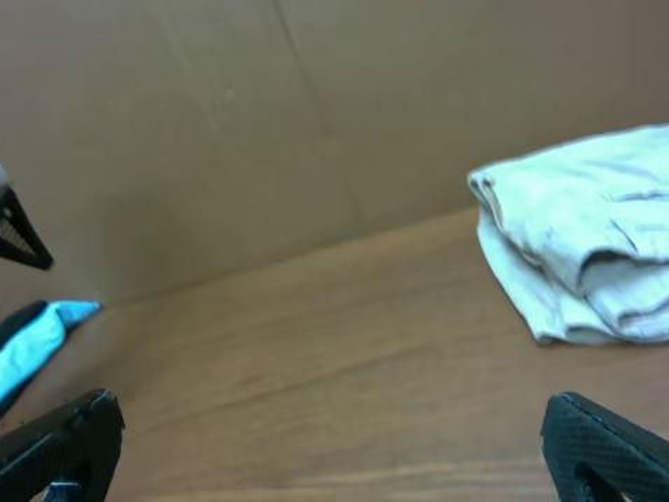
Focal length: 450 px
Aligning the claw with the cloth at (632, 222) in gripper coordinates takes 0.23 m to the right and 0.06 m down.
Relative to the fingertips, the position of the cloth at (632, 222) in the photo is higher.
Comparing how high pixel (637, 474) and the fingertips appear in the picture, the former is lower.
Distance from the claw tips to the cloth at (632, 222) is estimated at 0.35 m.
